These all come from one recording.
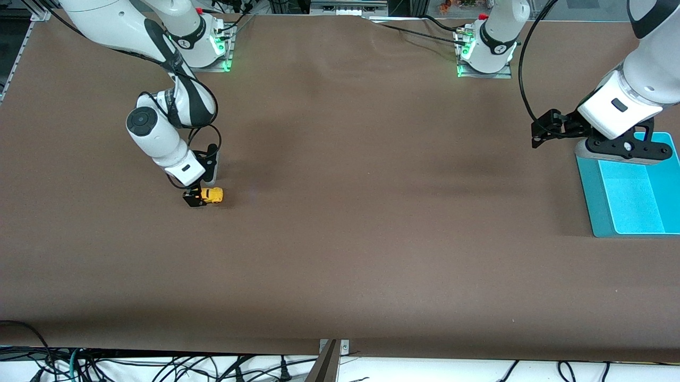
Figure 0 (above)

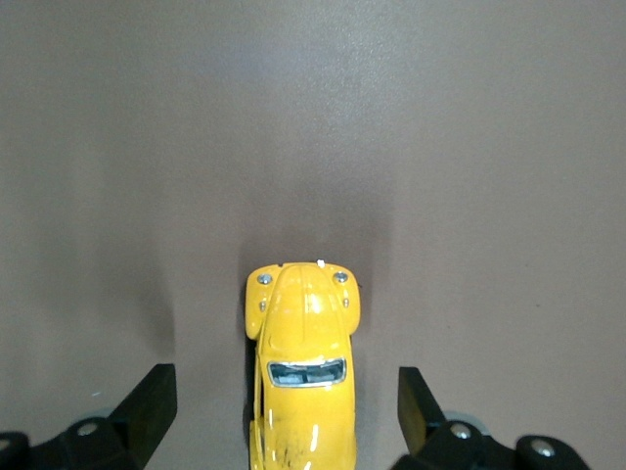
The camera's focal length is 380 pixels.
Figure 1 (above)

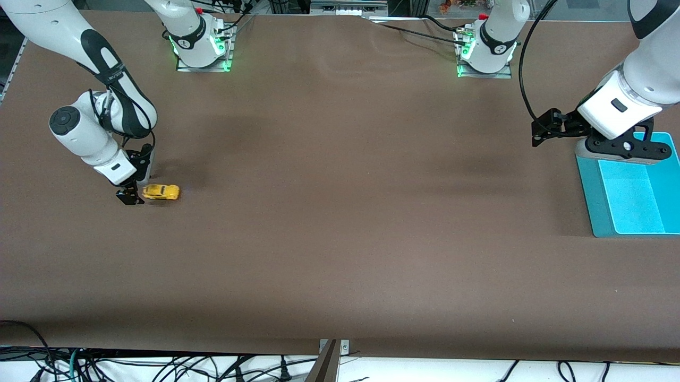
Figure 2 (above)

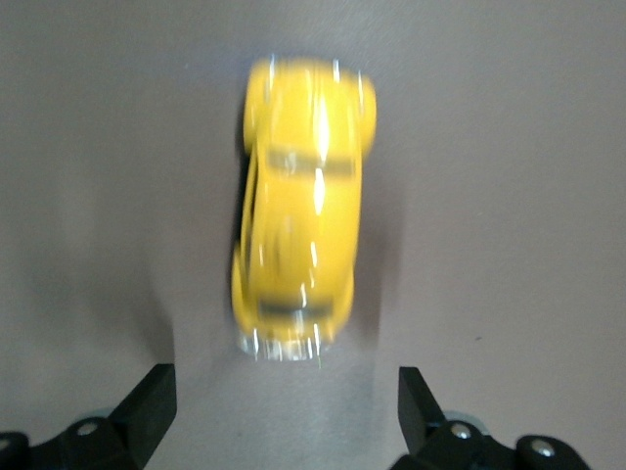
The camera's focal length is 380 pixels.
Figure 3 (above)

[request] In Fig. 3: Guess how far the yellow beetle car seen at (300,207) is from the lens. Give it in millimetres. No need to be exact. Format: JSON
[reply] {"result_mm": 125}
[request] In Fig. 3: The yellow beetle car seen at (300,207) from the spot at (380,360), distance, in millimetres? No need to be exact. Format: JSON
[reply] {"result_mm": 86}
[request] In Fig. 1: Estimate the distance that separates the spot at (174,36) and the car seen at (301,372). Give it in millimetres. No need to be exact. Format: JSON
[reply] {"result_mm": 142}
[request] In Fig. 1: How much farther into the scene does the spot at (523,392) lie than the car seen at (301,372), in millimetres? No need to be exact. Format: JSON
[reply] {"result_mm": 54}
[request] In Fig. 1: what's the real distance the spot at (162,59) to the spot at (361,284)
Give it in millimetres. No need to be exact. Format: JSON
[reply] {"result_mm": 128}
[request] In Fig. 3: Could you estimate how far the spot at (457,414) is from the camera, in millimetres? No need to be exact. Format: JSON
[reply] {"result_mm": 178}
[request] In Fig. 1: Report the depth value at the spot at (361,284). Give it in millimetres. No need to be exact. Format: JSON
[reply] {"result_mm": 176}
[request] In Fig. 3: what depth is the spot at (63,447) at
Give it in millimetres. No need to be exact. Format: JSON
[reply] {"result_mm": 99}
